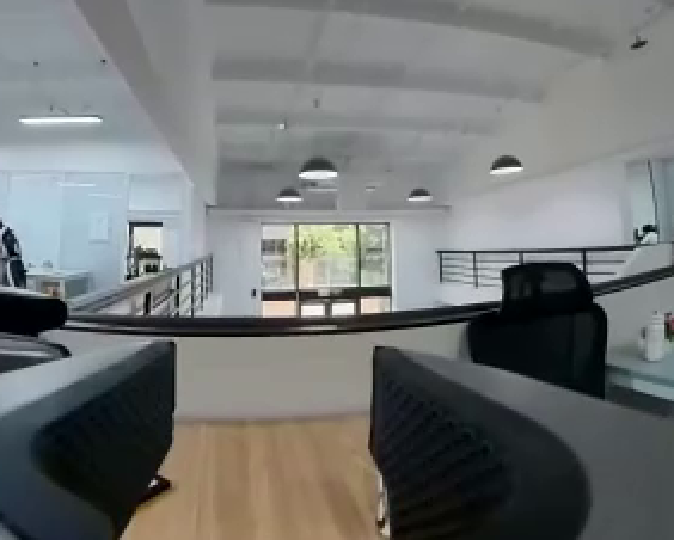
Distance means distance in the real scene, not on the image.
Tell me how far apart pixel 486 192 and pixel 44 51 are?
26.207 ft

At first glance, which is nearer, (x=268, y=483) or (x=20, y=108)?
(x=268, y=483)

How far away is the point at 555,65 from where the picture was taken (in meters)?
4.727

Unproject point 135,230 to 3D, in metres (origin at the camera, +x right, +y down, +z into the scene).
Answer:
(-3.119, -0.510, 5.062)

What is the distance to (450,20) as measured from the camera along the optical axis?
3.458 meters

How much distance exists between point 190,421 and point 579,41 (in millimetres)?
5959

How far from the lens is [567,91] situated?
17.199 feet

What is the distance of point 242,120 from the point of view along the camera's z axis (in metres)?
5.427

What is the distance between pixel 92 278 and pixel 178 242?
1449 mm

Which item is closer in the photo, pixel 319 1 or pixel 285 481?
pixel 285 481

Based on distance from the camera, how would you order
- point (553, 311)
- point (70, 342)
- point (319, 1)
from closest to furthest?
point (70, 342) < point (553, 311) < point (319, 1)

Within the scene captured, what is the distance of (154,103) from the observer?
6.546 feet

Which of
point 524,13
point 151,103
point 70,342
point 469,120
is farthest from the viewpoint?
point 469,120

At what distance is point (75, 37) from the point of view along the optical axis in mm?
2998

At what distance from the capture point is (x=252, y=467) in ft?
2.611

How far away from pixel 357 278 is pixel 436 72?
12.526ft

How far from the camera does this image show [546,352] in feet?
3.798

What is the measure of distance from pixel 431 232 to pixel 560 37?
165.99 inches

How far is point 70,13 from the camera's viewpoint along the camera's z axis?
2.523 metres

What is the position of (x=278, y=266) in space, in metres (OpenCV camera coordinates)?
(-1.022, -0.045, 6.393)

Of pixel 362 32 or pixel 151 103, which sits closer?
pixel 151 103

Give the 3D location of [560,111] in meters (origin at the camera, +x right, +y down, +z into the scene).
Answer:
(3.933, -2.477, 5.463)

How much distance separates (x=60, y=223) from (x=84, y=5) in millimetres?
4818
